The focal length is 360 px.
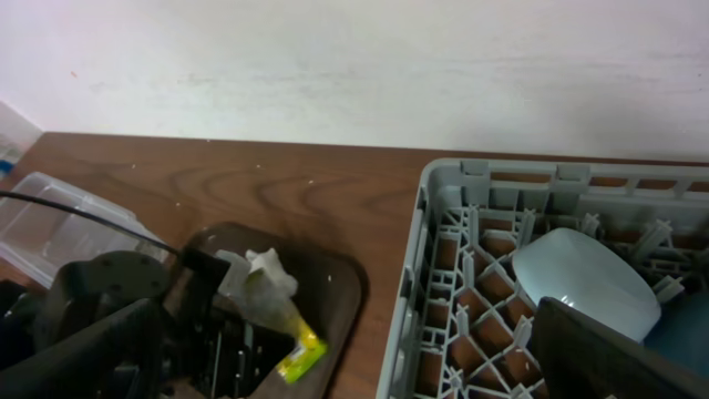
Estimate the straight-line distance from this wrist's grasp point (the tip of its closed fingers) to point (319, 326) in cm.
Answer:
36.7

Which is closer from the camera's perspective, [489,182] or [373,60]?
[489,182]

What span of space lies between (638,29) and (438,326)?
34.5 centimetres

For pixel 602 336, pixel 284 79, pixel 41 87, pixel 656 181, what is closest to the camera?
pixel 602 336

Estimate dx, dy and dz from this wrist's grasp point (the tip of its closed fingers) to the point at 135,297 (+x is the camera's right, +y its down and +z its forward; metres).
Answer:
(-0.153, 0.036, 0.158)

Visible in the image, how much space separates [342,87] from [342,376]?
0.364 metres

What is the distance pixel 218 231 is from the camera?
57.4 cm

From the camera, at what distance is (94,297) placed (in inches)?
9.46

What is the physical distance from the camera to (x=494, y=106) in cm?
44.5

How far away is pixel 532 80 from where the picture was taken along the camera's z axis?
0.399 metres

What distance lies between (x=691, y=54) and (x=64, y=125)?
1.151 meters

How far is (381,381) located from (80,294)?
0.758ft

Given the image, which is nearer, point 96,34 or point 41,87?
point 96,34

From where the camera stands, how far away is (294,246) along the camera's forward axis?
0.516m

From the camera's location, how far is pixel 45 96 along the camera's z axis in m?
0.774

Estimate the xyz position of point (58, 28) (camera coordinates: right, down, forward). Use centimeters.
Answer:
(-47.3, -27.3, 57.4)

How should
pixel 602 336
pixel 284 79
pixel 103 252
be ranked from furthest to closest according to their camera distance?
pixel 103 252
pixel 284 79
pixel 602 336

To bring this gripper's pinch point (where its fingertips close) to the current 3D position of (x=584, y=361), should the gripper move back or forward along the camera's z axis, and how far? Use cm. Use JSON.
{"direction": "back", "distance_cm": 2.9}

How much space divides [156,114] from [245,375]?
22.53 inches

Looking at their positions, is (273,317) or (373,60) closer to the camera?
(273,317)

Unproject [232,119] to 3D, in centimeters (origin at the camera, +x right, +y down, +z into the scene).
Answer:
(-21.1, -13.9, 63.5)

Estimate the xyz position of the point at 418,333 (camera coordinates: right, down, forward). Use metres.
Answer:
(0.069, 0.140, 0.371)

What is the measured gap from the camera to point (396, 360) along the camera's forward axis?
309 mm

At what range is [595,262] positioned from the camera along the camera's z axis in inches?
11.53

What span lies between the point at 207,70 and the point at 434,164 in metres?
0.379

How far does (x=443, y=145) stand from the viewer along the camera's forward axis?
530mm

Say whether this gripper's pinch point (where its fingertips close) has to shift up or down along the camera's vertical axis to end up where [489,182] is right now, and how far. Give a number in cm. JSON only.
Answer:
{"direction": "up", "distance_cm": 5.2}
